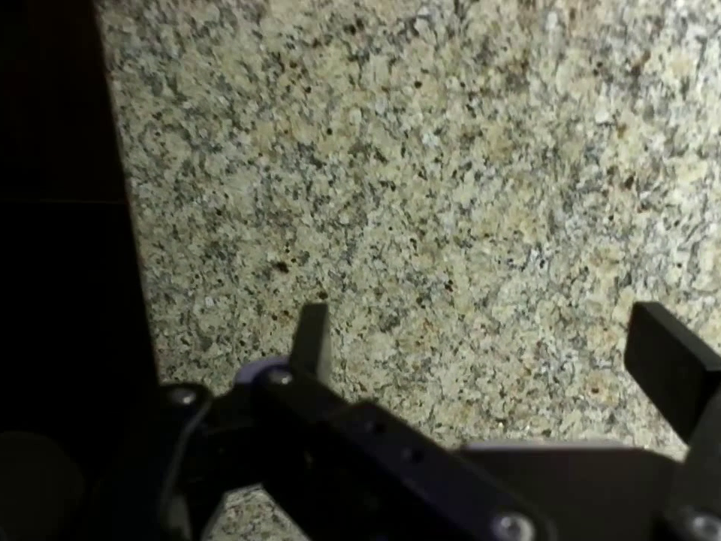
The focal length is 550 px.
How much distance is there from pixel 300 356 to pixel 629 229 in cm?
36.3

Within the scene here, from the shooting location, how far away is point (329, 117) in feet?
1.366

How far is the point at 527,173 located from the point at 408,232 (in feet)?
0.333

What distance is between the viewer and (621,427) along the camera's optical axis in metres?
0.473

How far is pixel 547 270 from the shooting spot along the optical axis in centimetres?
43.4

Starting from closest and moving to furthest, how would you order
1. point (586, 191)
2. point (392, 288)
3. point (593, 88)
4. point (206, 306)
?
point (593, 88), point (586, 191), point (392, 288), point (206, 306)

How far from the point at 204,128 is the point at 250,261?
0.369ft

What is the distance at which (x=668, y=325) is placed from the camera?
5.48 inches

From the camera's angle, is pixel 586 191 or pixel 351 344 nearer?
pixel 586 191

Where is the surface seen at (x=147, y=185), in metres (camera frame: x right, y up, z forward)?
(-0.174, 0.070, 0.458)

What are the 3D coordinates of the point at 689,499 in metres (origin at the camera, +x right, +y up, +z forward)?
(0.044, -0.031, 0.073)

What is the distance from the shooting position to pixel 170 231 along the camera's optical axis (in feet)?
1.541

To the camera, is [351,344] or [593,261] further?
[351,344]

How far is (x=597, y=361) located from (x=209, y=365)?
34.3 centimetres

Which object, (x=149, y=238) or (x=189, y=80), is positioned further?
(x=149, y=238)

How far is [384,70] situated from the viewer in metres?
0.398

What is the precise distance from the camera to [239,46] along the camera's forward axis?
0.408 meters

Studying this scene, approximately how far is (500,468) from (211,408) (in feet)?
0.185

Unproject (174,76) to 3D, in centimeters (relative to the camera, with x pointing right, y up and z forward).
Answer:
(-14.0, 14.7, 42.2)

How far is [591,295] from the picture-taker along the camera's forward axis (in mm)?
436

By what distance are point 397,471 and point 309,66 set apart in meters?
0.372

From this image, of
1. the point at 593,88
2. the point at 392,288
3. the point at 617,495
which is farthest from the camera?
the point at 392,288

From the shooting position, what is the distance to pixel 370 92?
15.95 inches
